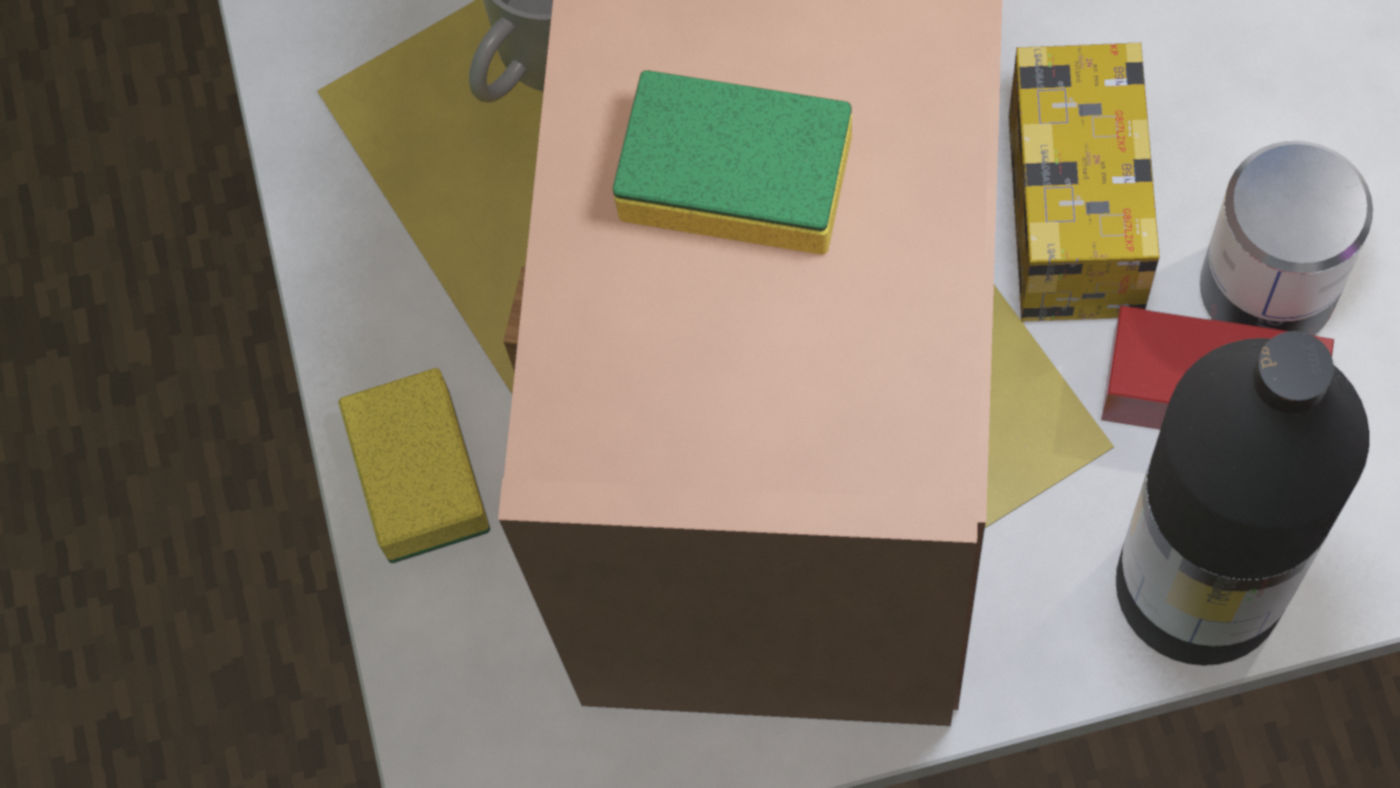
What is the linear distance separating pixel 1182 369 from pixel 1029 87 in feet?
0.55

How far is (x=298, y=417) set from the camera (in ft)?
7.35

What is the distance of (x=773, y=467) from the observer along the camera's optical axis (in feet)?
3.29

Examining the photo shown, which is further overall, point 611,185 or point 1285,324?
point 1285,324

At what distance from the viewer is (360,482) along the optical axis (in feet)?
4.32

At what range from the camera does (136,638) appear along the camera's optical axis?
2176mm

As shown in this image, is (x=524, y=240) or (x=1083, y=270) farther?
(x=524, y=240)

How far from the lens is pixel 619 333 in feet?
3.37

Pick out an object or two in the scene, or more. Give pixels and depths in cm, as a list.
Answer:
- sponge [733, 161]: 101.9 cm
- can [1286, 238]: 124.8 cm

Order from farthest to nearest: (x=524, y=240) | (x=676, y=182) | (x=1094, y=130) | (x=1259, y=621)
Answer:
(x=524, y=240) → (x=1094, y=130) → (x=1259, y=621) → (x=676, y=182)

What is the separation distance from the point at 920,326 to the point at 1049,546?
32.5 cm

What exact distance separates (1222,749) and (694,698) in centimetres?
94.2

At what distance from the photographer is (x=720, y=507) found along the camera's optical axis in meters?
1.00

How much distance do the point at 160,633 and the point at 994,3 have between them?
131.2cm

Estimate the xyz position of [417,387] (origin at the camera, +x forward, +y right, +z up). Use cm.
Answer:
(133.1, -15.1, 0.3)

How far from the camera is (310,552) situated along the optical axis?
7.199 feet

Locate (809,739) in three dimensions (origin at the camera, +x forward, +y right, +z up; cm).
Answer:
(128.4, 5.6, -17.8)

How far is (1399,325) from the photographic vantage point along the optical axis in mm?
1345
